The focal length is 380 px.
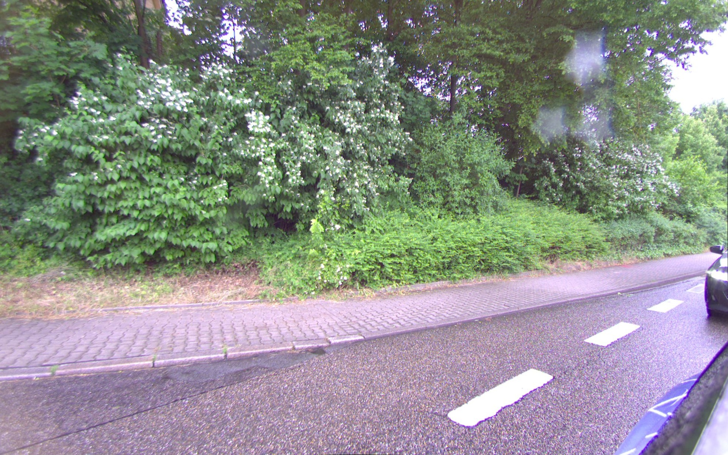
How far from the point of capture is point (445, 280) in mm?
8070

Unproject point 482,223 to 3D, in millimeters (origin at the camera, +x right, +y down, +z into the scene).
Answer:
(2833, 19, 8628)

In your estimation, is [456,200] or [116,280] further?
[456,200]

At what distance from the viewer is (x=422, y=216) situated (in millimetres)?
9080

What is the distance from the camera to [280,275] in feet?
22.0

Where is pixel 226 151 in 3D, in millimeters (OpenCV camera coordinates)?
(-2330, -1210, 6602)

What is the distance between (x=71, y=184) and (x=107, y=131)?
913 mm

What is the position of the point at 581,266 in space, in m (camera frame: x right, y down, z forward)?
(6.29, 1.18, 10.65)

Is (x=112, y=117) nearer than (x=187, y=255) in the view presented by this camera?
Yes

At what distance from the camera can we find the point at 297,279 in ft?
21.6

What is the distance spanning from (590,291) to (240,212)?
7196 mm

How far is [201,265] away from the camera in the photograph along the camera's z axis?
6716 millimetres

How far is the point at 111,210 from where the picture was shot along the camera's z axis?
607 cm

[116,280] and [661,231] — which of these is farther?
[661,231]

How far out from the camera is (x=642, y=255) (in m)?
12.9

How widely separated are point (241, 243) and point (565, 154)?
11.9m

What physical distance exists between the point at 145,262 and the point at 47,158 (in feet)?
7.01

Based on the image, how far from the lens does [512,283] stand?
8.18 m

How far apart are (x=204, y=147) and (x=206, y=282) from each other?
7.24 ft

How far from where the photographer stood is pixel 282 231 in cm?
846

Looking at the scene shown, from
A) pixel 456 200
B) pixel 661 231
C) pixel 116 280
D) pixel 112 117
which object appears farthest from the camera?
pixel 661 231

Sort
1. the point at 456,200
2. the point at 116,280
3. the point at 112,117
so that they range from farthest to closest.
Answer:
the point at 456,200, the point at 116,280, the point at 112,117

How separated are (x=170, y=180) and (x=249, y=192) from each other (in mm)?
1297
